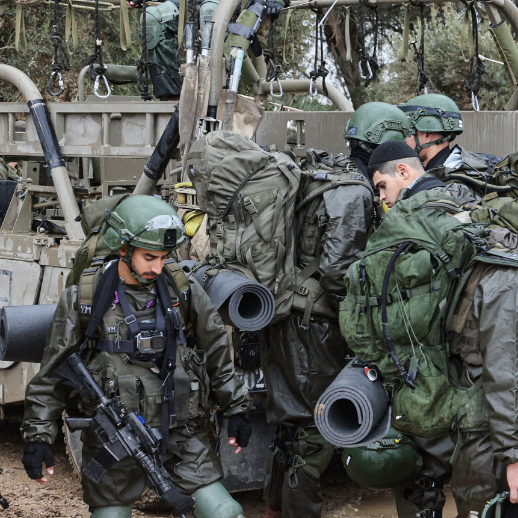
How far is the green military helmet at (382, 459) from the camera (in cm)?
494.9
